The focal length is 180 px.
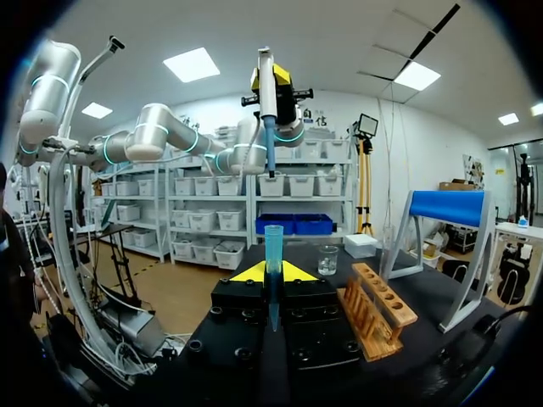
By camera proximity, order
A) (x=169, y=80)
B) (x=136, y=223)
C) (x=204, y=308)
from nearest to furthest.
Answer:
1. (x=204, y=308)
2. (x=169, y=80)
3. (x=136, y=223)

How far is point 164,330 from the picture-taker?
862mm

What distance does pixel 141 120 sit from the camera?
0.403 meters

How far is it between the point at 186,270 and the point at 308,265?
6.486 feet

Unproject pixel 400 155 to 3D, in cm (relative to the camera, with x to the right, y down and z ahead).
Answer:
(204.2, -69.1, 234.9)

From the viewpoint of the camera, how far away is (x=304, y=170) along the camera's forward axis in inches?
91.39

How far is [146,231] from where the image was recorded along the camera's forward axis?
2350 millimetres

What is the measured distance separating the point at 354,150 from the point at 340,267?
1.713m

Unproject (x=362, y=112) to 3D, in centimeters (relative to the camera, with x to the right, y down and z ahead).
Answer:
(139.4, -136.1, 236.9)

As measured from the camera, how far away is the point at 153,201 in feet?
8.485

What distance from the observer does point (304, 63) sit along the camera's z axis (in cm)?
177.3

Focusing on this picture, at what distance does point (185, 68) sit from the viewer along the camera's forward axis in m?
1.632

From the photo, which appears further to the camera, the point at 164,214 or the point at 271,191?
the point at 164,214

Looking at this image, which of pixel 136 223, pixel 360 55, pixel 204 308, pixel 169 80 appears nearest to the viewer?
pixel 204 308

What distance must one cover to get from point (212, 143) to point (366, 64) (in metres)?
2.210

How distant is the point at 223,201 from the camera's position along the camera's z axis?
2479 mm

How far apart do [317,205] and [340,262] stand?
1.912 metres

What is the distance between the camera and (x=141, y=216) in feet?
8.555

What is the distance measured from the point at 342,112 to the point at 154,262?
11.791 feet

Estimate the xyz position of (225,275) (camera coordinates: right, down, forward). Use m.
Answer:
(-0.597, 0.926, 1.945)

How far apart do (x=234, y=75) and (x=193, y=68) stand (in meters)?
0.616

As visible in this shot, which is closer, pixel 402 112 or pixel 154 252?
pixel 154 252

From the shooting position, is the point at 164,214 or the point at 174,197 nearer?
the point at 174,197
